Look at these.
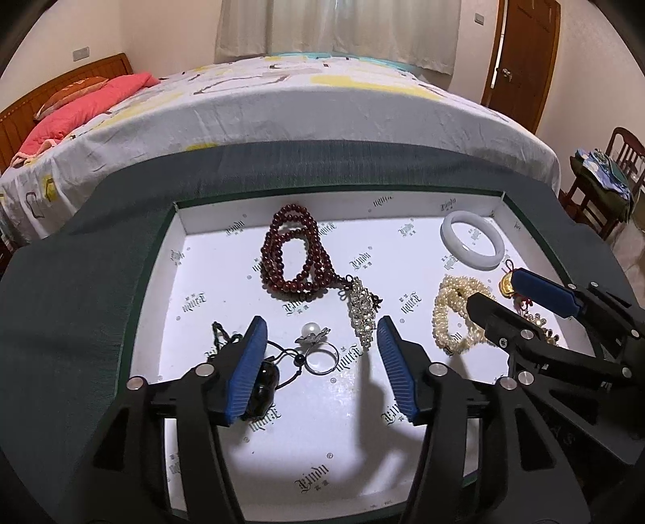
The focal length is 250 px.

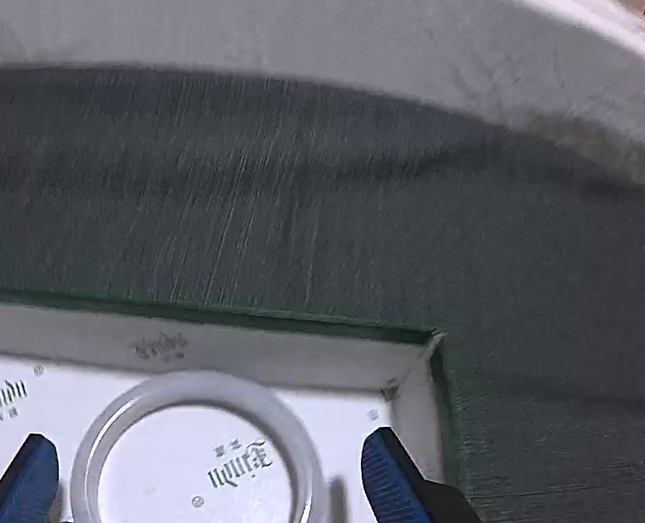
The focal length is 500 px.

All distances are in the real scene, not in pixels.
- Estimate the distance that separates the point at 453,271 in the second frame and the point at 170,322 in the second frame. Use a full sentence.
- The segment joining the point at 453,271 in the second frame and the point at 170,322 in the second frame has a length of 13.2 centimeters.
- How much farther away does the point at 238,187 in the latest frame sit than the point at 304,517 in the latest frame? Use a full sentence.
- The range offset of the point at 238,187 in the latest frame beyond the point at 304,517 in the latest frame is 9.9 centimeters.
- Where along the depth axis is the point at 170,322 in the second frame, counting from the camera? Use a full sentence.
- The camera's distance to the point at 170,322 in the second frame comes out to 13.1 centimeters.
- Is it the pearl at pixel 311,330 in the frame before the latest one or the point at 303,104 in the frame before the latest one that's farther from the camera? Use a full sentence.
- Of the two, the pearl at pixel 311,330 in the frame before the latest one and the point at 303,104 in the frame before the latest one, the farther is the point at 303,104 in the frame before the latest one.
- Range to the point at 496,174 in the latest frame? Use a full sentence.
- The picture puts the point at 496,174 in the latest frame at a depth of 27.7 centimeters.
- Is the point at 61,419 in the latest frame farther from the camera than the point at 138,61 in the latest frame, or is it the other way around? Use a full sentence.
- Looking at the point at 61,419 in the latest frame and the point at 138,61 in the latest frame, the one further back is the point at 138,61 in the latest frame.
